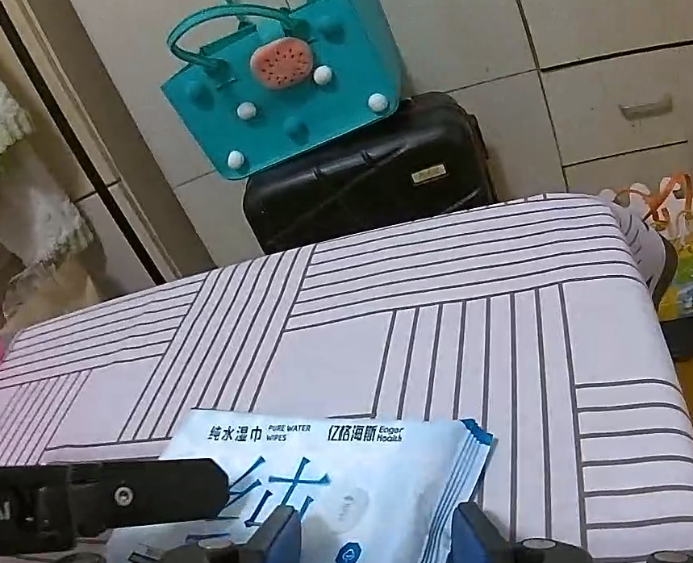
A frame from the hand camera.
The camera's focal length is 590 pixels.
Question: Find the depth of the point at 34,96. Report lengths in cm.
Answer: ~112.3 cm

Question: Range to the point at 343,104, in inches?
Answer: ~33.0 in

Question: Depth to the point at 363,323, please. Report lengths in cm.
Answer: ~25.5 cm

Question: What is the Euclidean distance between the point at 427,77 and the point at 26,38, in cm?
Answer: ~82.7 cm

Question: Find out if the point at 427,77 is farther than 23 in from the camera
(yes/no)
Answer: yes

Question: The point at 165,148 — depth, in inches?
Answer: ~42.5 in

